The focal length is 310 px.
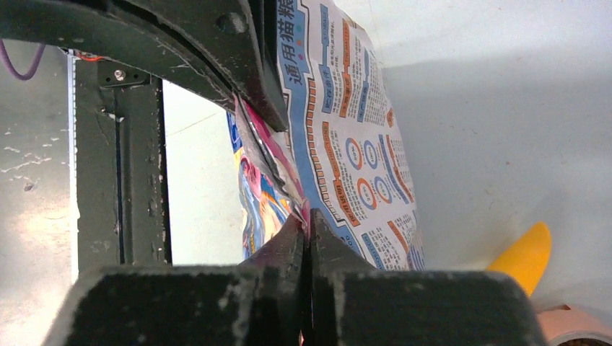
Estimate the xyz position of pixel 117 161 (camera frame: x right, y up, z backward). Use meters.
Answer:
(-0.262, 0.016, -0.423)

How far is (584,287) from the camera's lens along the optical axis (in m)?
0.387

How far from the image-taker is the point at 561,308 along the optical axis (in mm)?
381

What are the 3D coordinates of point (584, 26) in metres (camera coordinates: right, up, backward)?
(0.375, 0.200, -0.418)

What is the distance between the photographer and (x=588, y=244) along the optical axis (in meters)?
0.391

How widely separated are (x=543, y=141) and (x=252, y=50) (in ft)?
1.482

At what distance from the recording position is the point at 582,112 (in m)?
0.407

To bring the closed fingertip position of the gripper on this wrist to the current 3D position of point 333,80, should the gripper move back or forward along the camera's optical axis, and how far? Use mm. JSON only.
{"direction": "forward", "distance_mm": 47}

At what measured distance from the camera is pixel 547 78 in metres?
0.413

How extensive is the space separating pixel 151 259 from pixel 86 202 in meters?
0.120

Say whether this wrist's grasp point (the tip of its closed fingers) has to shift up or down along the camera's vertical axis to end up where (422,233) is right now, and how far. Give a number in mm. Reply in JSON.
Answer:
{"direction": "down", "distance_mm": 60}

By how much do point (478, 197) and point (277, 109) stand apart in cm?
36.3

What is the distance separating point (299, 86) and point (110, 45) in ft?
0.312

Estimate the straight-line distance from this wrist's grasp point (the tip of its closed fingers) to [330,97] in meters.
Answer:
0.081

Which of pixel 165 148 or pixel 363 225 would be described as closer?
pixel 363 225

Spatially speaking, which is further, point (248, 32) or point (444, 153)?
point (444, 153)

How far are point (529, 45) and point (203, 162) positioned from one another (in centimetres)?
47.1

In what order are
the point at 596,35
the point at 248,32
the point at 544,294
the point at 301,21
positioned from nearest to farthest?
the point at 248,32 < the point at 301,21 < the point at 544,294 < the point at 596,35

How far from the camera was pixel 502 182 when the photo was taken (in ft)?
1.321

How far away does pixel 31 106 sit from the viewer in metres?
0.436

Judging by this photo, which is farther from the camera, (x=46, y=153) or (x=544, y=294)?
(x=46, y=153)

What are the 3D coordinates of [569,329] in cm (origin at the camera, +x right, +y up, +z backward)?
(28.8, -17.2, -34.0)

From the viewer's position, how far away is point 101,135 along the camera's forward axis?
1.399ft

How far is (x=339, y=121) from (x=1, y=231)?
50.3cm

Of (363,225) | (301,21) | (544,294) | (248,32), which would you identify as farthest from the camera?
(544,294)

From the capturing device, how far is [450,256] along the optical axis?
1.301ft

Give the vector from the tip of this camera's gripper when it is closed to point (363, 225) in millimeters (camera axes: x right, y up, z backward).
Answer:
(35, -15, -48)
